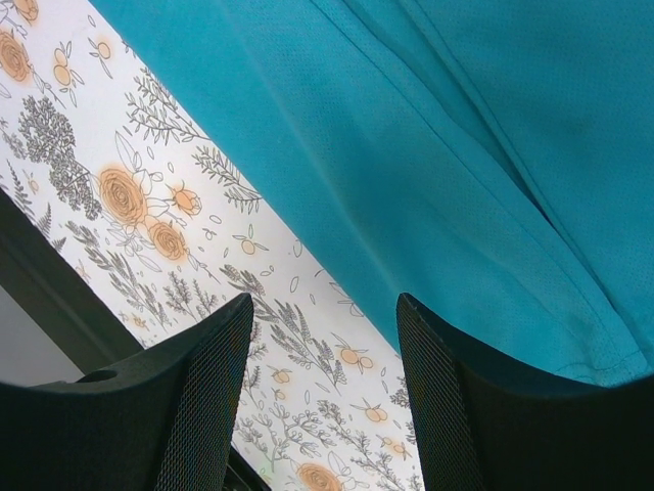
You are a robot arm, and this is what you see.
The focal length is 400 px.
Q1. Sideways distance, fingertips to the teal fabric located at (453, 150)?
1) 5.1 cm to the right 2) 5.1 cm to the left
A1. 1) 5.1 cm to the right

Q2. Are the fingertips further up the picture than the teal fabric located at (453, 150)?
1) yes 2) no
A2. 2) no

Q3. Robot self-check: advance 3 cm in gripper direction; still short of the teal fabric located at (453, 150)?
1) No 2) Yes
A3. 2) Yes

